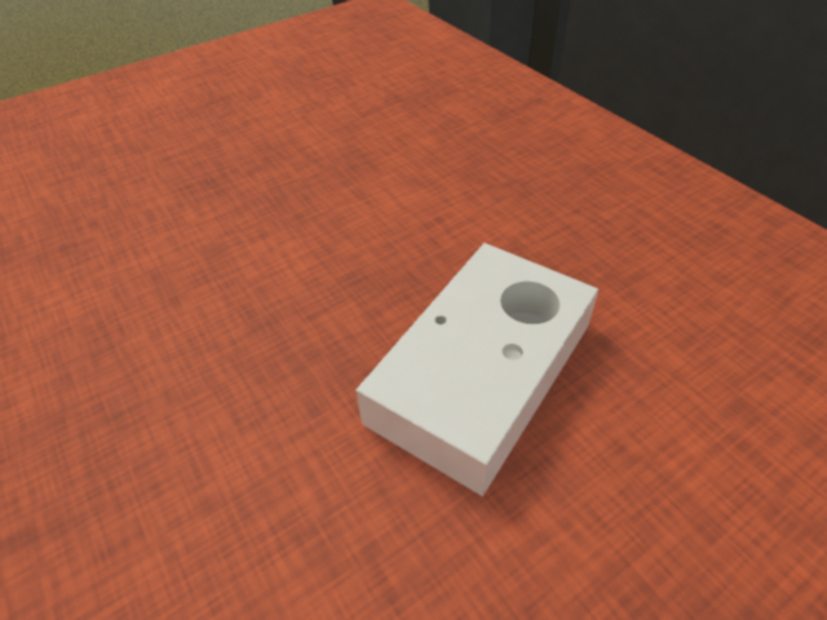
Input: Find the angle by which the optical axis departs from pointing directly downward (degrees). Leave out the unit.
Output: 42
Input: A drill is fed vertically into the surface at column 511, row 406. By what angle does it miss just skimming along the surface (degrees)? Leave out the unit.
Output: 90
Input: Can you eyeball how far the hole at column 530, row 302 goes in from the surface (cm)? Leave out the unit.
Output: 2
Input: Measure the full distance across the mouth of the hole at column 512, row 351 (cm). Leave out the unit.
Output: 1
